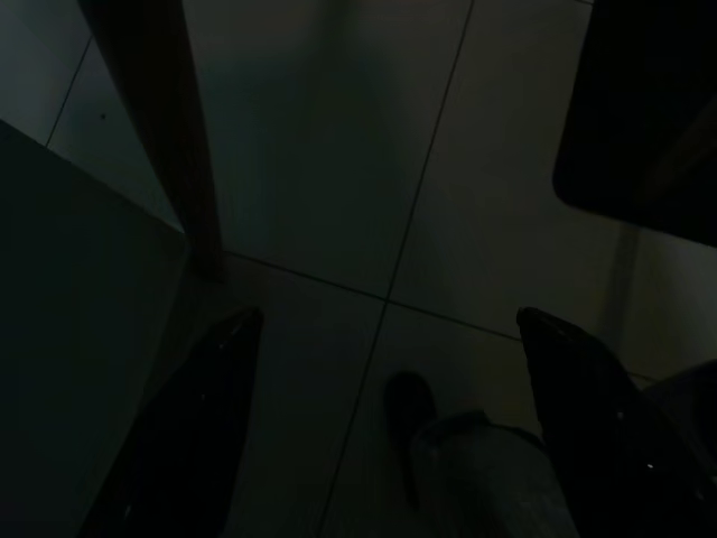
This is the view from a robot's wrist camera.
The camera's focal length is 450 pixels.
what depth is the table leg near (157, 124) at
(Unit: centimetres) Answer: 28 cm
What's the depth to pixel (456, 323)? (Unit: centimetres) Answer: 65 cm
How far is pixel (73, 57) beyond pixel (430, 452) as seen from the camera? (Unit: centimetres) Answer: 39 cm
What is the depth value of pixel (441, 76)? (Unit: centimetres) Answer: 71 cm
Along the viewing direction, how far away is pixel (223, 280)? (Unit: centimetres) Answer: 64 cm
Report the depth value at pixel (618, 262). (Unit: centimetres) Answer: 67 cm
